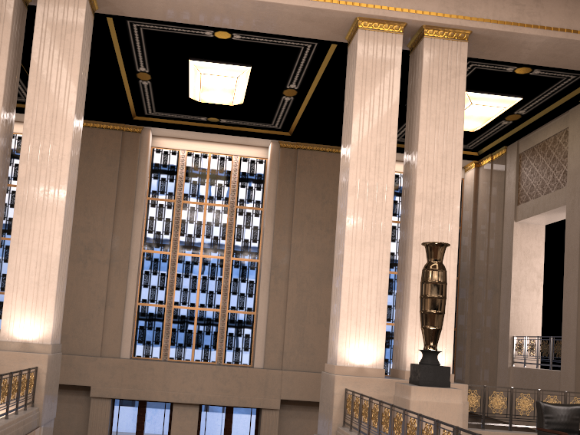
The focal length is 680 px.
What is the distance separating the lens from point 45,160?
958 cm

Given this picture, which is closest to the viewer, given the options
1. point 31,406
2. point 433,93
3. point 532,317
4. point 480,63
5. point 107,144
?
point 31,406

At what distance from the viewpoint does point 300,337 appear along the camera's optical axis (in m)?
16.4

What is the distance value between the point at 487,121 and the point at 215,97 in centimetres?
574

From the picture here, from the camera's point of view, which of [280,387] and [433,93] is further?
[280,387]

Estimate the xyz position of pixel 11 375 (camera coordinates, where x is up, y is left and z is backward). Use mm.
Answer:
(-1805, 3186, -7489)

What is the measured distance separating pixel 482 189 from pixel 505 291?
119 inches

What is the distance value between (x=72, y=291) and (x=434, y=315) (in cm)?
1003

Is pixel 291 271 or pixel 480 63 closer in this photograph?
pixel 480 63

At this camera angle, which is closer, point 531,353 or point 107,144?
point 531,353

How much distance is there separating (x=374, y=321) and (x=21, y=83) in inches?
379

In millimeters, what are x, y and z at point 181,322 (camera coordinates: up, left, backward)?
(-2626, 2714, -16655)

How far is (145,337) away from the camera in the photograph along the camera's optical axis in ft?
54.0

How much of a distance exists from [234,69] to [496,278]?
7.89m

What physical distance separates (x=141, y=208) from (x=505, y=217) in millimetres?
8644

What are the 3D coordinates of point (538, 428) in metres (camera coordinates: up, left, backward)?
(-2.82, -3.33, -8.99)

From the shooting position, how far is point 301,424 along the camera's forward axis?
16314 mm

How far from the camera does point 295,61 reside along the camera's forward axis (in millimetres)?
12747

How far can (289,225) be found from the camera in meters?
16.8

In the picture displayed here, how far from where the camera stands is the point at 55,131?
968 centimetres

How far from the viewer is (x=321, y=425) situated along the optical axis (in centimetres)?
993

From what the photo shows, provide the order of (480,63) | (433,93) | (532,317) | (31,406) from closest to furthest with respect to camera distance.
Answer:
(31,406)
(433,93)
(480,63)
(532,317)

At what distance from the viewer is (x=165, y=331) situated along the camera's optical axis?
16.5 metres
